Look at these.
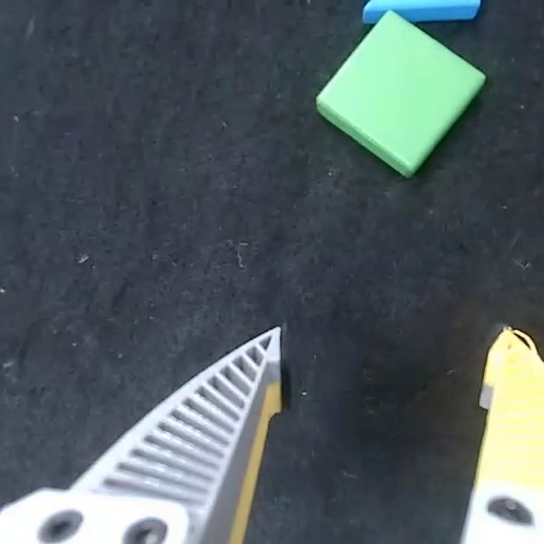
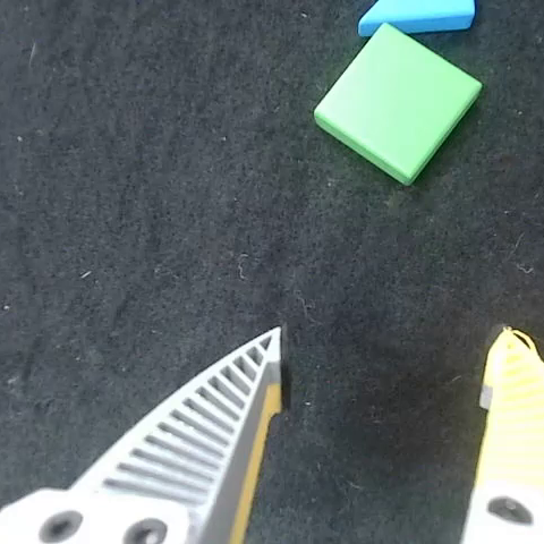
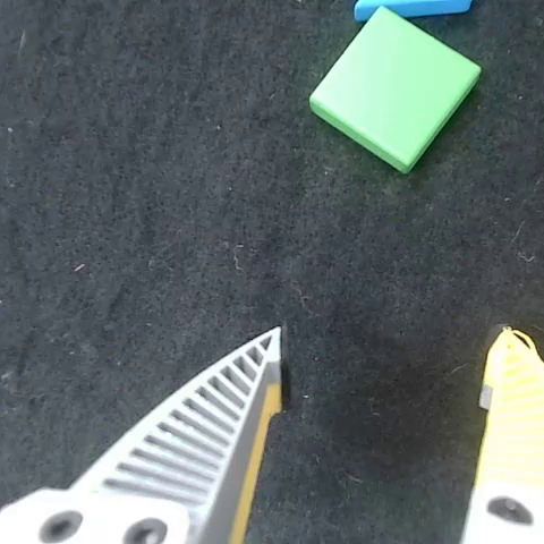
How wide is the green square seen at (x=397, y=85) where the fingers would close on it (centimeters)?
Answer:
It measures about 3.5cm.
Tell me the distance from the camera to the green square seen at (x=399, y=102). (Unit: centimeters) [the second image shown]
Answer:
About 15.1cm from the camera.
